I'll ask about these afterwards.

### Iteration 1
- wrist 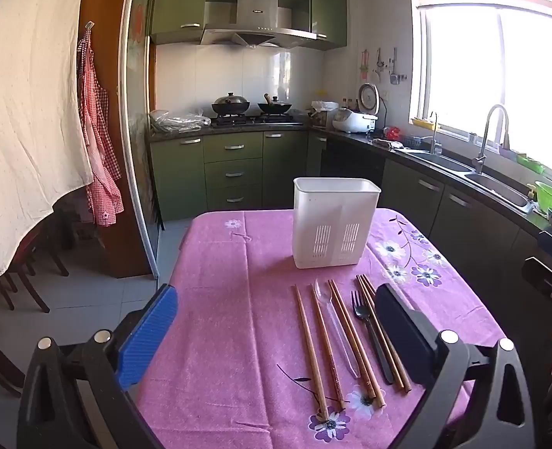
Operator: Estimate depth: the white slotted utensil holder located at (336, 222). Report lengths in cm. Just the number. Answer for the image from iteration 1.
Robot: 39.3

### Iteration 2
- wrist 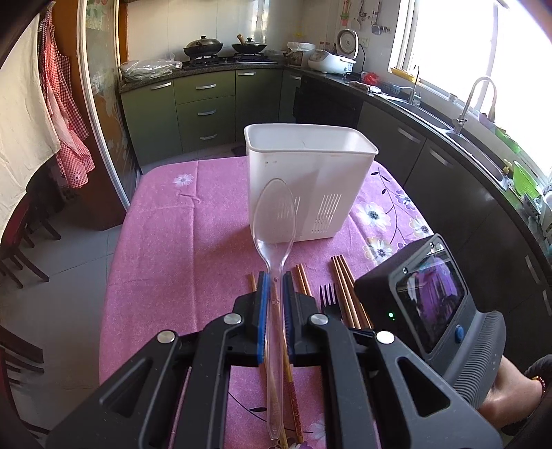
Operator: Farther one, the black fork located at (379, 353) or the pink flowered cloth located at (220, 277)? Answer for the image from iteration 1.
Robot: pink flowered cloth
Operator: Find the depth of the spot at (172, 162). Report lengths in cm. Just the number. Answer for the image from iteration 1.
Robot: 162.5
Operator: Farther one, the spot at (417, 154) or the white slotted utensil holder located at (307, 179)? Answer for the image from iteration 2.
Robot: spot at (417, 154)
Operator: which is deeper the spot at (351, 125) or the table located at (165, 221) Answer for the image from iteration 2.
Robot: spot at (351, 125)
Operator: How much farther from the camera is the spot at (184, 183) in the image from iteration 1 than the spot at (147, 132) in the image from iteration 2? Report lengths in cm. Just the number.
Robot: 42.4
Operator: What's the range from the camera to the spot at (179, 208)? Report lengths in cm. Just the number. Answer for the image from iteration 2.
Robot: 34.4
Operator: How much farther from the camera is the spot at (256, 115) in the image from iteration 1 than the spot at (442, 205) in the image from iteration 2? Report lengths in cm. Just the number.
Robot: 140.9
